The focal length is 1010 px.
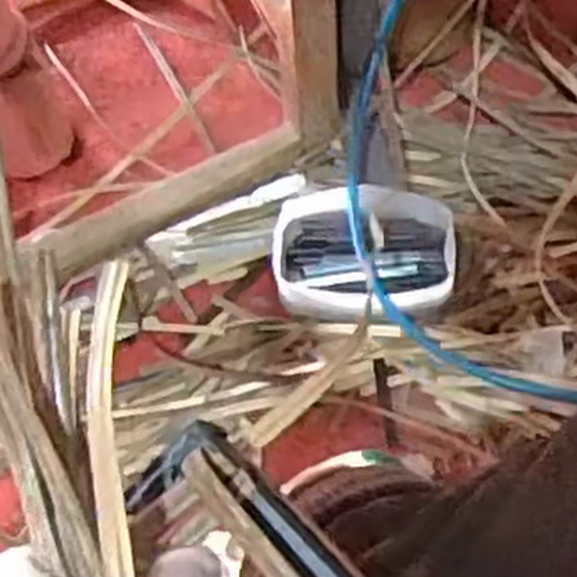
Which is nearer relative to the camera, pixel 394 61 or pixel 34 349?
pixel 34 349

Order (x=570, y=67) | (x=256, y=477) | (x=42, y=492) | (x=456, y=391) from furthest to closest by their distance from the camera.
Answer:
1. (x=570, y=67)
2. (x=456, y=391)
3. (x=256, y=477)
4. (x=42, y=492)

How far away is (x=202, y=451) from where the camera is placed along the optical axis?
322 millimetres

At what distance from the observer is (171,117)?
917mm

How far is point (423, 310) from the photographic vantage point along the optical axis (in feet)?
2.600

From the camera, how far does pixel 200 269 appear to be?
2.787ft

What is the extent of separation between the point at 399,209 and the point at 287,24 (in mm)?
181

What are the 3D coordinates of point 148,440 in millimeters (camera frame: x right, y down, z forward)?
(-110, 118, 798)

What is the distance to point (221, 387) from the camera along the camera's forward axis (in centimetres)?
79.0

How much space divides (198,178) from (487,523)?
1.702 ft

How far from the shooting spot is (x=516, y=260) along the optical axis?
808mm

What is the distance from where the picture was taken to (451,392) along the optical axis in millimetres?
790

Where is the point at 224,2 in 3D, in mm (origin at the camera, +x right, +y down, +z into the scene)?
(-63, -282, 975)

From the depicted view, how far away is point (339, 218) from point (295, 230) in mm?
38

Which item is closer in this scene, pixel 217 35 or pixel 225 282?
pixel 225 282

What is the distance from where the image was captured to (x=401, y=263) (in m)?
0.814

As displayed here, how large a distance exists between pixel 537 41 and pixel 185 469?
720 mm

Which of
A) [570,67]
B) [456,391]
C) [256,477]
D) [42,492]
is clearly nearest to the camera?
[42,492]

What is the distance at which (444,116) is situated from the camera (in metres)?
0.884

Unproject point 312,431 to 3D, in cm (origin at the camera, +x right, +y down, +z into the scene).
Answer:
(1.8, 11.0, 78.5)

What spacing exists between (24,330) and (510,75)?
2.316ft

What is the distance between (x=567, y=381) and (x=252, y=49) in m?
0.423

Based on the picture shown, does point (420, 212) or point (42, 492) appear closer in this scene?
point (42, 492)
